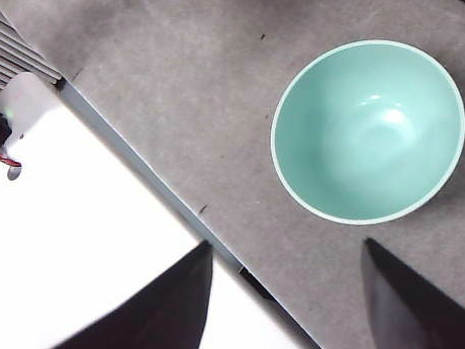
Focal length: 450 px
[request] Fingertips to the teal bowl located at <368, 134>, what's the distance?
[A] 0.345 meters [B] 0.221 meters [C] 0.142 meters
[reply] [B]
